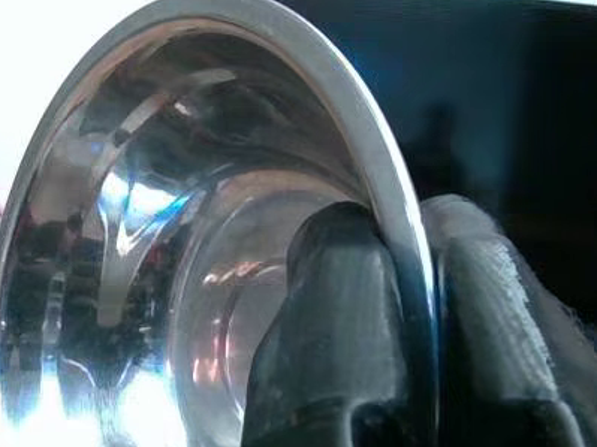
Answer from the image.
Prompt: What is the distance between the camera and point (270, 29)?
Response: 9.3 centimeters

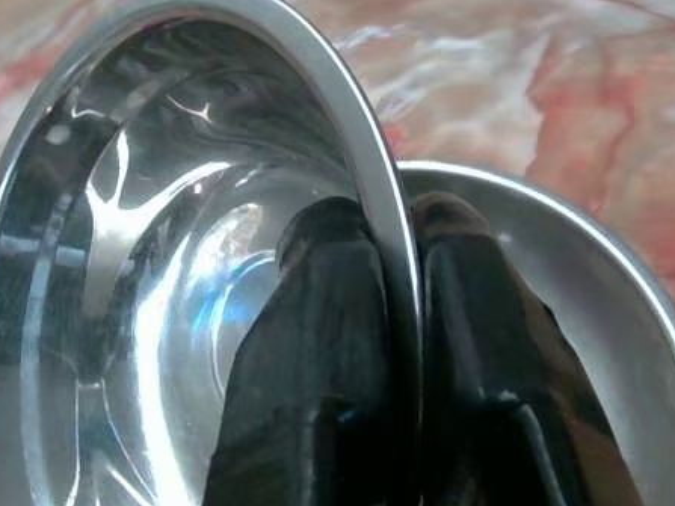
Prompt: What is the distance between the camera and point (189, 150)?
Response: 15.6 centimeters

